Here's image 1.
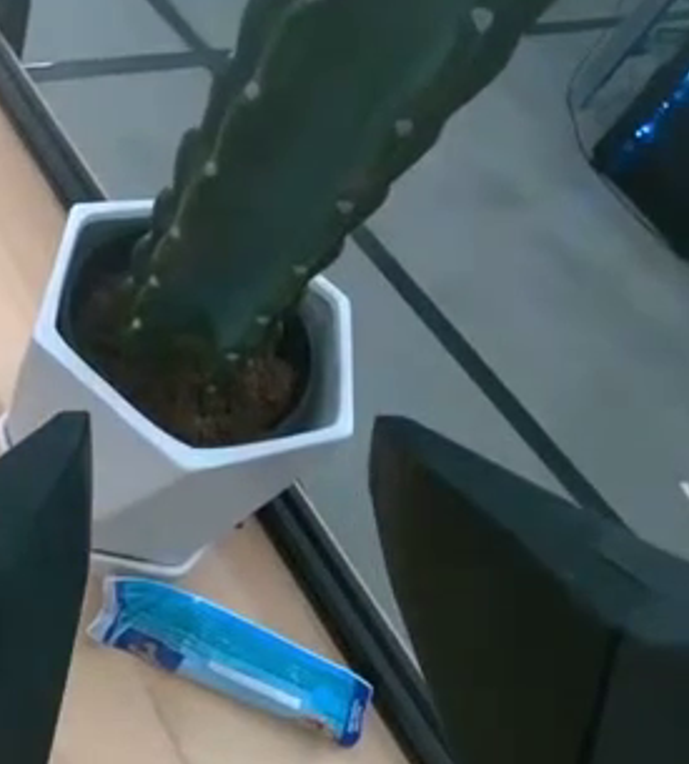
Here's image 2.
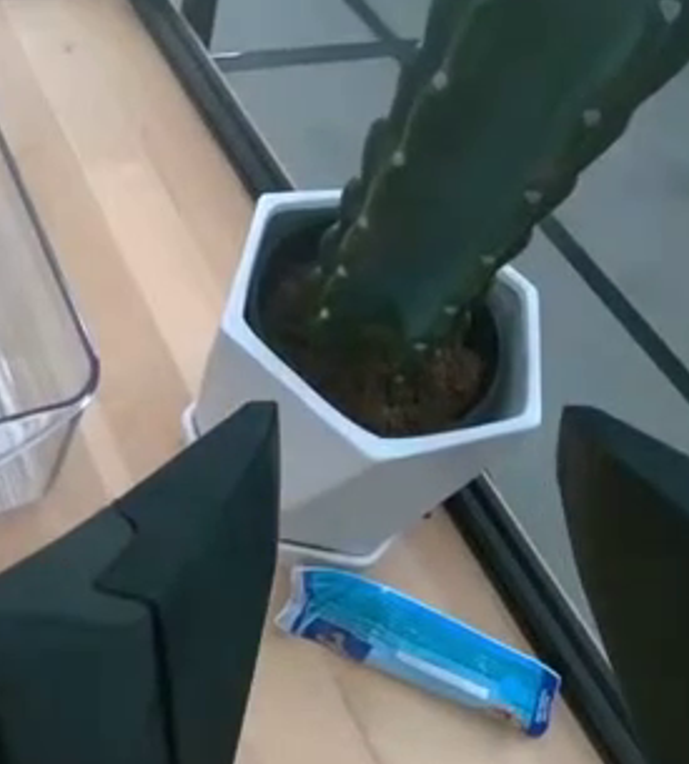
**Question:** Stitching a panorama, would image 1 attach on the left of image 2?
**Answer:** No.

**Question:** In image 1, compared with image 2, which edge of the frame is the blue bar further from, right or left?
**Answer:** Right.

